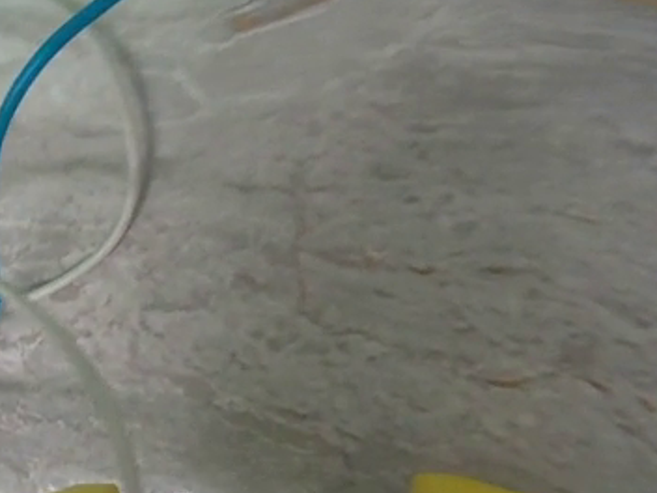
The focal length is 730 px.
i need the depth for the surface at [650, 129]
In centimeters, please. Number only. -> 10.5
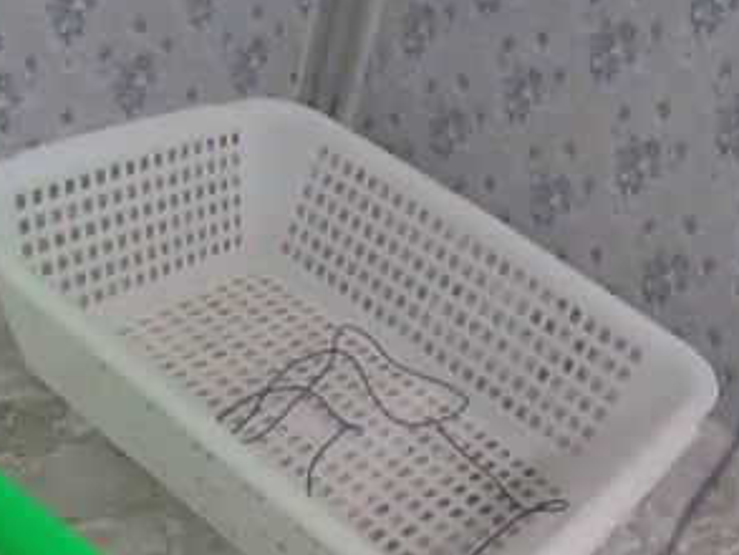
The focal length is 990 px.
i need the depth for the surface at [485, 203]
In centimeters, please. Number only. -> 86.2
